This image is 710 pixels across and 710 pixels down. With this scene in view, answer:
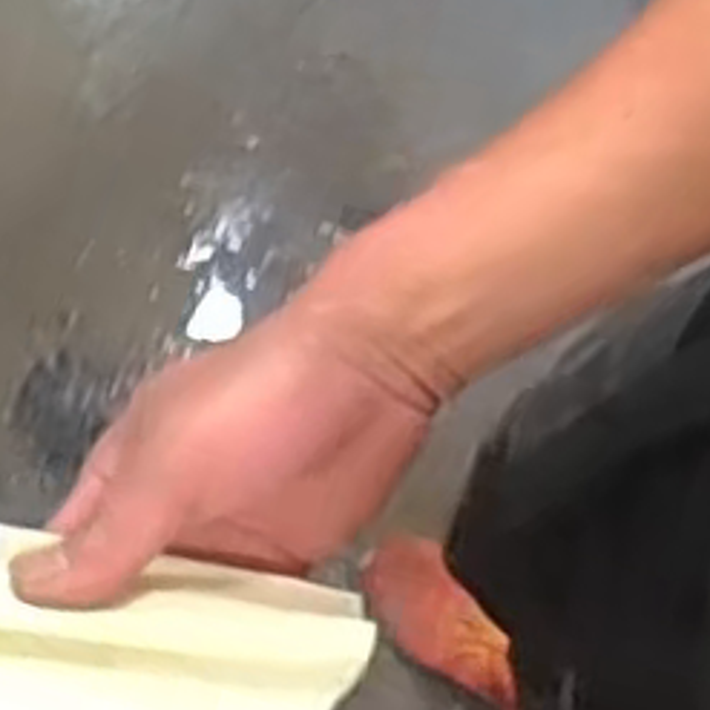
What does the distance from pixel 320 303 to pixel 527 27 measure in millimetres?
1209

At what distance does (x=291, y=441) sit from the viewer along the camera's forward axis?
1.611ft

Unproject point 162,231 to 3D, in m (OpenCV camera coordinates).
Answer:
(-0.193, -0.124, 1.614)

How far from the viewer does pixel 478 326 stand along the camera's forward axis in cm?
50.2

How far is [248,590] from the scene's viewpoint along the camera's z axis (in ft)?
1.695

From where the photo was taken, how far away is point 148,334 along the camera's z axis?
1.593 metres

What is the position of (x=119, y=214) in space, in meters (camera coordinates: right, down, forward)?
(-0.237, -0.141, 1.615)

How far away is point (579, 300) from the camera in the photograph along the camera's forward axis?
1.646ft

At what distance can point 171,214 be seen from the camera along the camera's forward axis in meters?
1.616

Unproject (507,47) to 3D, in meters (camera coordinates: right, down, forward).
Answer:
(0.155, -0.313, 1.649)

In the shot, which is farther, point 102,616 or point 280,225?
point 280,225

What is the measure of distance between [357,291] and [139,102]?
1177 mm

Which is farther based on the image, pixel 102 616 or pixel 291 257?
pixel 291 257

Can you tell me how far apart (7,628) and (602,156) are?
22.5 cm

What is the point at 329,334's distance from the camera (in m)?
0.492

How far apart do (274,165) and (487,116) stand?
0.718 ft

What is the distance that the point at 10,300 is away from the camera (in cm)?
158.2

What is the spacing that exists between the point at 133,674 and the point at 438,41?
4.017 ft

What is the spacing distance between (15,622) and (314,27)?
1232 mm

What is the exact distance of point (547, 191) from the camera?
49.1cm
